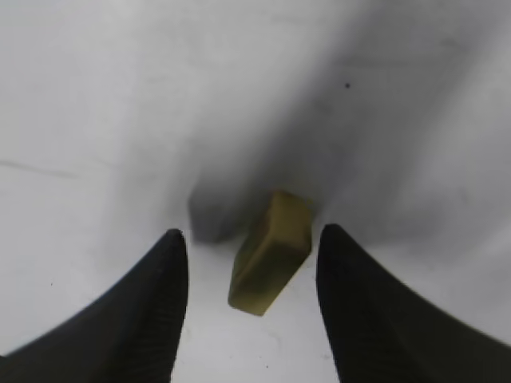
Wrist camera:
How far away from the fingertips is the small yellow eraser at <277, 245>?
1.7 centimeters
